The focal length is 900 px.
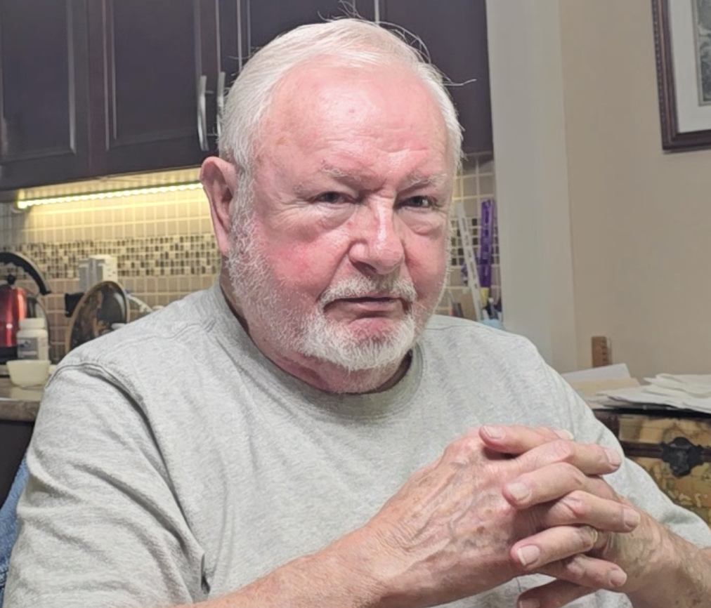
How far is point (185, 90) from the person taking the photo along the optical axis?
242 cm

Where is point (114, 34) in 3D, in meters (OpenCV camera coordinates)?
(-0.68, -0.76, 2.56)

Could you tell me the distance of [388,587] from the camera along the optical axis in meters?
0.79

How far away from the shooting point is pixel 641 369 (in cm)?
201

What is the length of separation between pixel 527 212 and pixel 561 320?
0.84ft

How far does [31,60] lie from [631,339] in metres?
1.92

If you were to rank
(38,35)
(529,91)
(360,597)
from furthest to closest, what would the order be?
1. (38,35)
2. (529,91)
3. (360,597)

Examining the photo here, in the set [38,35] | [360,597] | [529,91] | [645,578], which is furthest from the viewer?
[38,35]

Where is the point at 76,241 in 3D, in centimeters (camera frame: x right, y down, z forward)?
(-93, -21, 301)

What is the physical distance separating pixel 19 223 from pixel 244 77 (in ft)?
7.66

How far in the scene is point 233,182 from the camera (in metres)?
1.04

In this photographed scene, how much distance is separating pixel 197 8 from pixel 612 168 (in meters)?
1.15

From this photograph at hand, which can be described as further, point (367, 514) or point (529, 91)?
point (529, 91)

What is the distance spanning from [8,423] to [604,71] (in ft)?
5.39

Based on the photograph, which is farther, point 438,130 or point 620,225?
point 620,225

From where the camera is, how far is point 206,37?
2369 millimetres

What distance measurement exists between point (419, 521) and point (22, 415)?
5.19 feet

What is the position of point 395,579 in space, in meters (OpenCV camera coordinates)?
(0.03, 0.24, 0.79)

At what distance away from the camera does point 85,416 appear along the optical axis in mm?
898

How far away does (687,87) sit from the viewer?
76.3 inches

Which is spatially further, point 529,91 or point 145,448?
point 529,91

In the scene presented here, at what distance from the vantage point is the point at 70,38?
2.63 m

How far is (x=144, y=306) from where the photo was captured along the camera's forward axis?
2.78 metres
